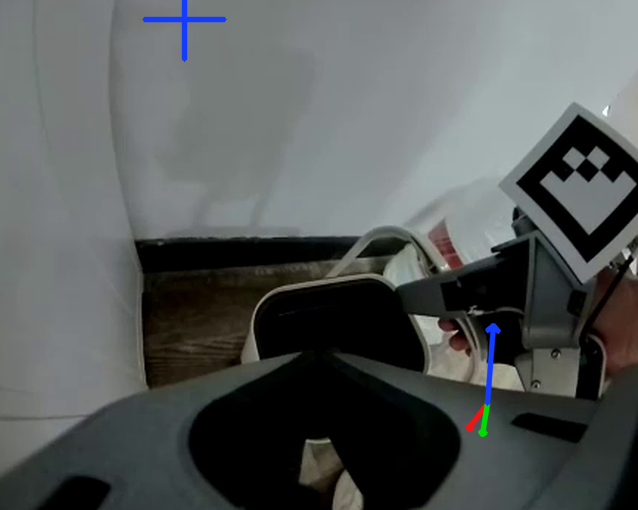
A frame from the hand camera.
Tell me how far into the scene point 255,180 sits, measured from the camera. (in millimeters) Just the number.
298
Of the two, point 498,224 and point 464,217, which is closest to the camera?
point 498,224
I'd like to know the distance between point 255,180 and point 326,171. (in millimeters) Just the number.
109
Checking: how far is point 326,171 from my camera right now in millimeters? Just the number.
330
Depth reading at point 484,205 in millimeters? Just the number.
418
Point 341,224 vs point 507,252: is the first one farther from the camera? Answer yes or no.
Yes
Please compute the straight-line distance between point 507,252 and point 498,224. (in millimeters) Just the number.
378
